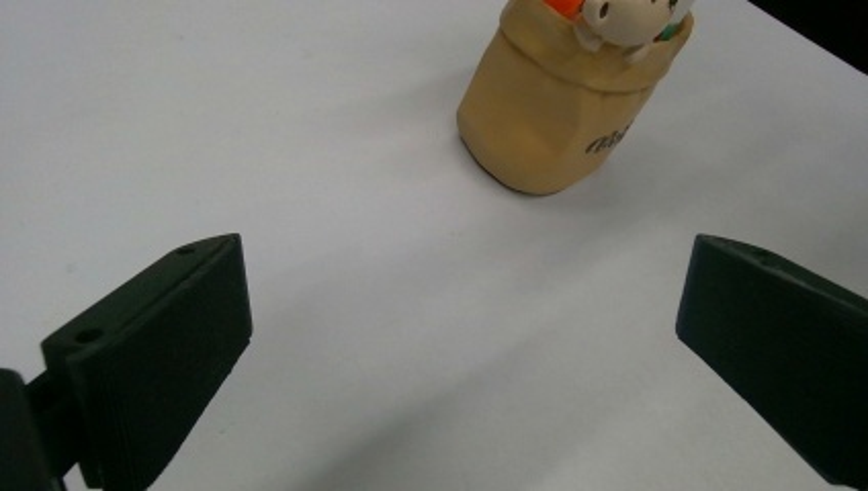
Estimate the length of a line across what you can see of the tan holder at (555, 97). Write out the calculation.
Physical size ≈ 6.8 cm
Edge pixels: (496, 37), (632, 121)
Size in the image = √((632 - 496)² + (121 - 37)²) = 160 px
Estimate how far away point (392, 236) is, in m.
0.18
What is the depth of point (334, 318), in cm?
16.0
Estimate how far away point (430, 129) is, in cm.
22.6
